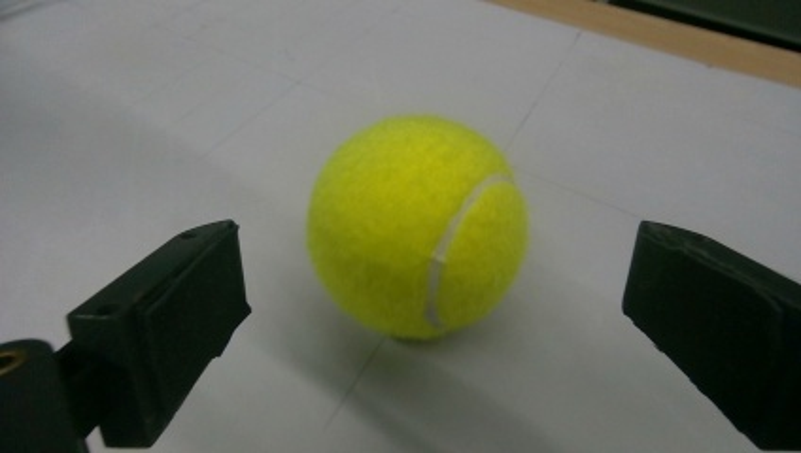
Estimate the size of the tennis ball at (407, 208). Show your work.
Actual size ≈ 6.0 cm
Endpoints: (372, 127), (460, 327)
Apparent size = √((460 − 372)² + (327 − 127)²) = 219 px
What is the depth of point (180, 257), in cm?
7.4
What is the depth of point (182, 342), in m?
0.07
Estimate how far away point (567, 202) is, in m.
0.18
